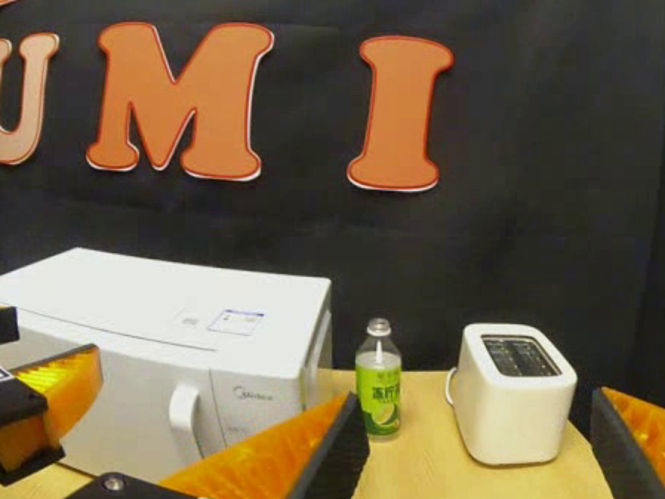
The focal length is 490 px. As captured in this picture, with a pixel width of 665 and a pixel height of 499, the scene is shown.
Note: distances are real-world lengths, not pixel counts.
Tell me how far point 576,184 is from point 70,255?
88.0 cm

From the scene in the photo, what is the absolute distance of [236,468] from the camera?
0.112 m

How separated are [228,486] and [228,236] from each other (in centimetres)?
76.7

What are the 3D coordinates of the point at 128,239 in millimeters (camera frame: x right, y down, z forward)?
(-400, -9, 856)

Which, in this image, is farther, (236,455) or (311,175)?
(311,175)

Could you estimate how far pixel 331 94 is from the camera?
78.0cm

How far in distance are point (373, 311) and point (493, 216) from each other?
0.296m

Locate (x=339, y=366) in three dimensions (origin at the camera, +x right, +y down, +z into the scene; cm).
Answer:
(0.4, 25.5, 89.2)

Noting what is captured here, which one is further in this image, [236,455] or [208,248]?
[208,248]

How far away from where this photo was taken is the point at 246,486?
104 mm

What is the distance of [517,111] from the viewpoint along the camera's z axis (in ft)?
2.503

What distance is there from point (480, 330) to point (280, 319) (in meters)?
0.301

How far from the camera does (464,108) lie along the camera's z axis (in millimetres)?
770

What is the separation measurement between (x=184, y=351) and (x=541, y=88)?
0.755m

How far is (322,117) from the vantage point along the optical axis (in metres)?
0.790

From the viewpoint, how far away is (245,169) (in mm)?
816

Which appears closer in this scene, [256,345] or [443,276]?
[256,345]

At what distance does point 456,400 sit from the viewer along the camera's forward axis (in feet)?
2.145

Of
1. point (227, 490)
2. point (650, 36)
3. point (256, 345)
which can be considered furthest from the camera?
point (650, 36)

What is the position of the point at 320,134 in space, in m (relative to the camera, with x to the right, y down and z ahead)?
(-0.026, -0.223, 0.797)

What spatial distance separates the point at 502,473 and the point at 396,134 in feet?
2.057

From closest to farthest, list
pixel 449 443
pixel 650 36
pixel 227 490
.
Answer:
pixel 227 490 < pixel 449 443 < pixel 650 36

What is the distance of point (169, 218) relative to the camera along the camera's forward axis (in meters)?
0.847
